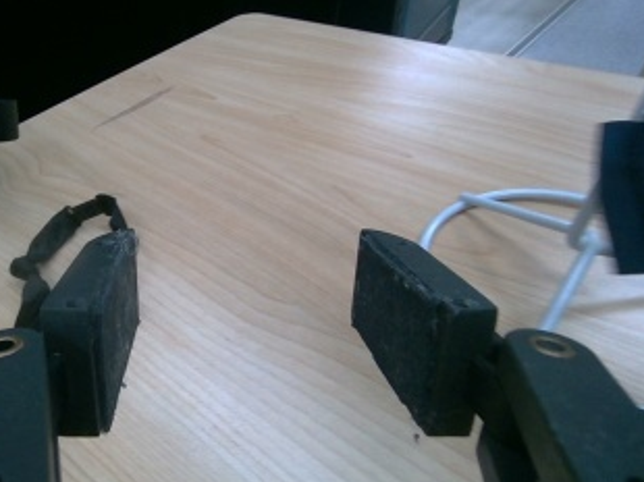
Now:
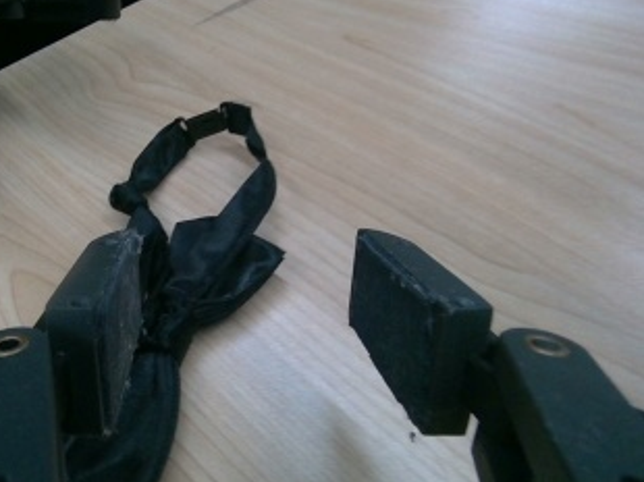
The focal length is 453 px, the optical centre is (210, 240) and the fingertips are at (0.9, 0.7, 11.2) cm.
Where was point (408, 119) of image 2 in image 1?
[235, 199]
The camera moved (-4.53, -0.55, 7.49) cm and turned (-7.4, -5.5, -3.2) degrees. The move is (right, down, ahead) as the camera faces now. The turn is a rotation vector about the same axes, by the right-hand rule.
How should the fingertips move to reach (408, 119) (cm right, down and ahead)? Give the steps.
Match in image 1: (235, 199)
Lens distortion: small
Without the rotation = (235, 199) rotated by (7.4, 5.5, 3.2) degrees = (284, 141)
Parallax in x = 284 - 408 = -124 px
Pixels from centre = 284 - 210 = 74 px
Depth = (focal length · move right - pixels from centre · move ahead) / parallax = (453 · (-4.53) - 74 · 7.49) / (-124) = (-2052.09 - 554.26) / (-124) = -2606.35 / (-124) = 21.0 cm
Right of the camera = (x - centre x) · depth / focal length = (408 - 210) · 21.0 / 453 = 9.2 cm
Down from the camera = (y - centre y) · depth / focal length = (119 - 240) · 21.0 / 453 = -5.6 cm
Offset = (right, down, depth) - fingertips = (9.2, -5.6, 21.0) - (0.9, 0.7, 11.2) = (8.3, -6.3, 9.8) cm
Between the fingers? no
